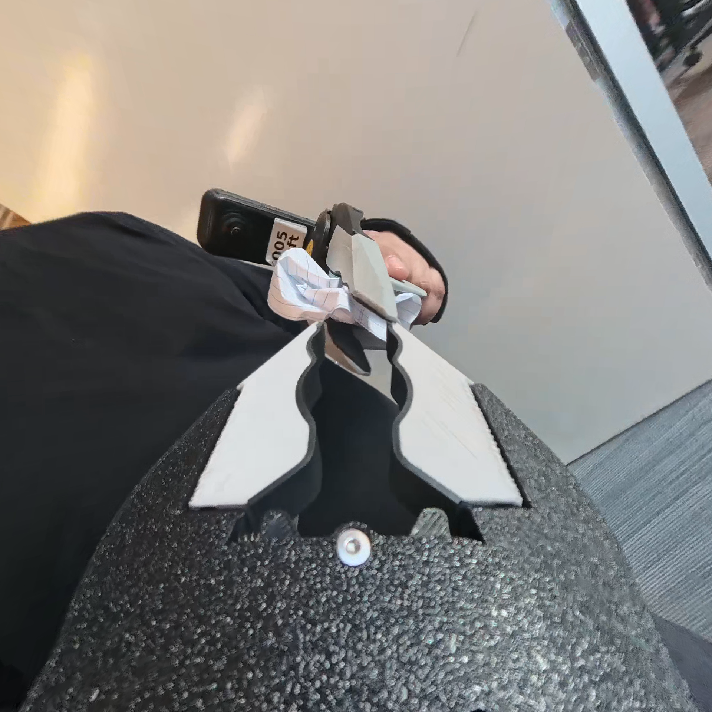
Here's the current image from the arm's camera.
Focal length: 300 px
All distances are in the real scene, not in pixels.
- Distance (point column 504, row 295, point column 464, row 491): 77.1 centimetres
- Distance (point column 471, row 138, point column 661, row 473): 102.6 centimetres
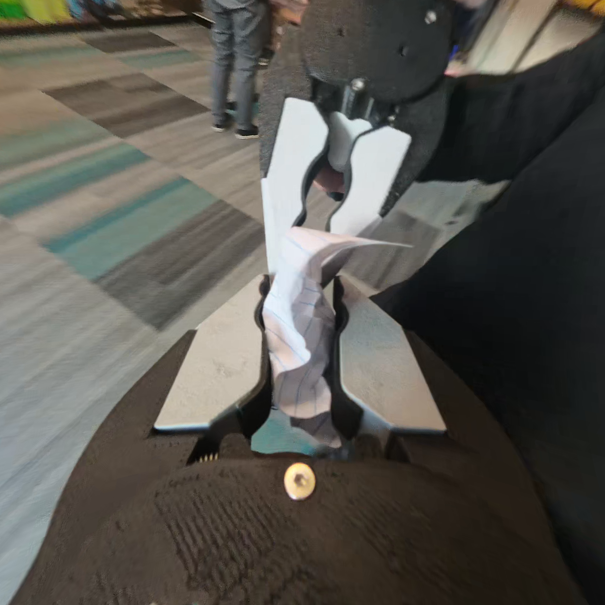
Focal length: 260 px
- Distance (point column 189, row 251, point column 296, row 314): 150.9 centimetres
- Distance (point column 165, row 349, point column 565, row 68): 128.4 centimetres
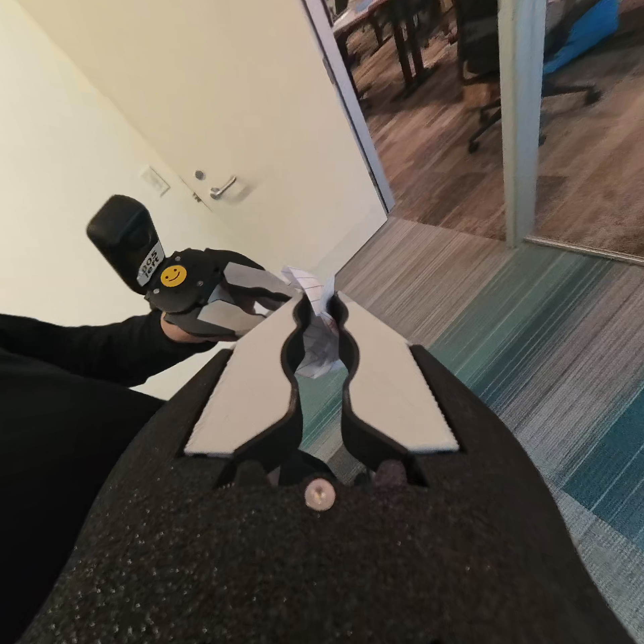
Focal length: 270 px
- Distance (point column 394, row 247, point column 574, row 278): 92.9 centimetres
- Distance (point column 620, row 210, point column 224, row 526): 182.8 centimetres
